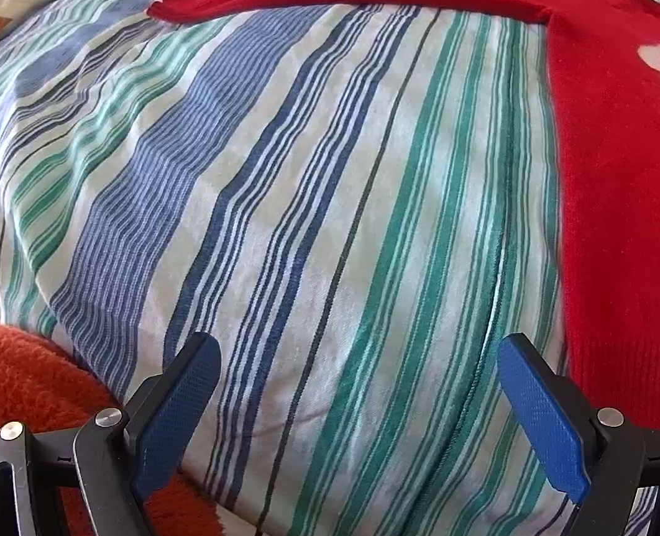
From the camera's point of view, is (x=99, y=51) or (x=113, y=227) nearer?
(x=113, y=227)

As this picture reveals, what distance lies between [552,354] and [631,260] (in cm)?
6.2

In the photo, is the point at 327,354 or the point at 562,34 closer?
the point at 327,354

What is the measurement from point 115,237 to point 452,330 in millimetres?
154

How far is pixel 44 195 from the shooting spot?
170 millimetres

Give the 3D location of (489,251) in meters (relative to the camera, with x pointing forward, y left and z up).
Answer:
(0.152, -0.067, 0.006)

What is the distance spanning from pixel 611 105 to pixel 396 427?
0.227 m

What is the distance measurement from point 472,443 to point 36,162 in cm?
27.2

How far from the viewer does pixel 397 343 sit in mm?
141

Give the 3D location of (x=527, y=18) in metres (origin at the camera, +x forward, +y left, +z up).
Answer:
(0.225, -0.154, 0.193)

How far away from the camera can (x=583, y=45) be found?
0.204 m

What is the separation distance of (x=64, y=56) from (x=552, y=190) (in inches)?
15.01

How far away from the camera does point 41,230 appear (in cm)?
16.2

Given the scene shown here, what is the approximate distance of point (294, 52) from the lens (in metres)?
0.209

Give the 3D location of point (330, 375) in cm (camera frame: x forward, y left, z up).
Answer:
(14.0, 0.0, -4.0)

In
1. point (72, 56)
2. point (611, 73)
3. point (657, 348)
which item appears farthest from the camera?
point (72, 56)

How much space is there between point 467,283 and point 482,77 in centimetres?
13.6

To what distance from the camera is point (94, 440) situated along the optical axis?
0.063m

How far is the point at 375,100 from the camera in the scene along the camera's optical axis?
0.189 metres

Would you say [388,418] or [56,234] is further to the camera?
[56,234]

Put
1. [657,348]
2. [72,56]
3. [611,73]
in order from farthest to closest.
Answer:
[72,56], [611,73], [657,348]

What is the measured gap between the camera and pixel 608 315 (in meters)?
0.131

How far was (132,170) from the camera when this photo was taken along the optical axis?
177 mm
